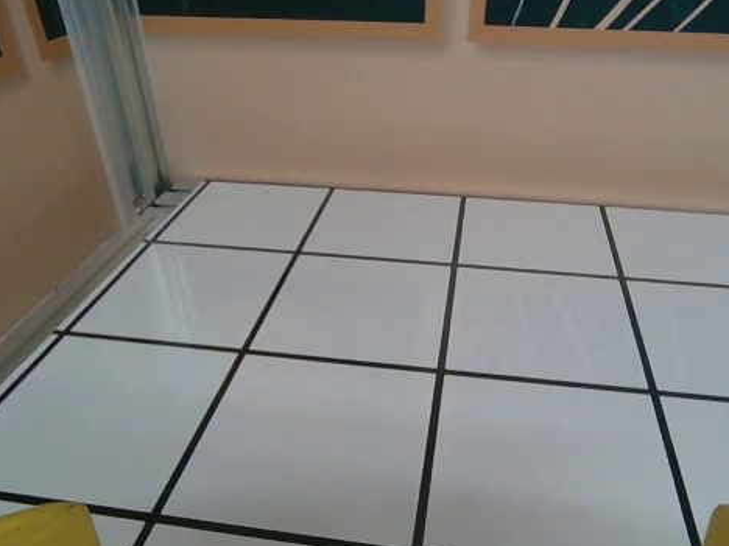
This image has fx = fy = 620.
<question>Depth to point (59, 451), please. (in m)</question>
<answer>Maybe 0.257 m.</answer>
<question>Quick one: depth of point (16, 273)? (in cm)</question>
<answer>Around 39.8 cm.</answer>
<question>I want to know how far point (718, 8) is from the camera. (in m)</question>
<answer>Depth: 0.399 m.</answer>
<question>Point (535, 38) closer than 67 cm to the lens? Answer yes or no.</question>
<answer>Yes.</answer>
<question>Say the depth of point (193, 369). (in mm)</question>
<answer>The depth is 301 mm.</answer>
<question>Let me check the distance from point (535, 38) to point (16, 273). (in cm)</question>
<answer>Close to 37.7 cm.</answer>
